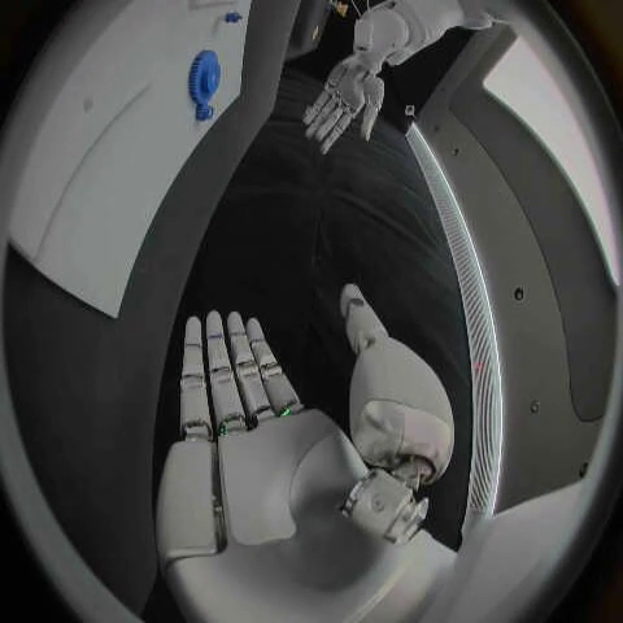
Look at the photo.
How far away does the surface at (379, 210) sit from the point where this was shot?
39.6 in.
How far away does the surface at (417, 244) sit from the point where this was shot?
40.0 in.
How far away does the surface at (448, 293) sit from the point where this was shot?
38.3 in.
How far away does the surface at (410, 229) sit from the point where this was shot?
41.7 in.
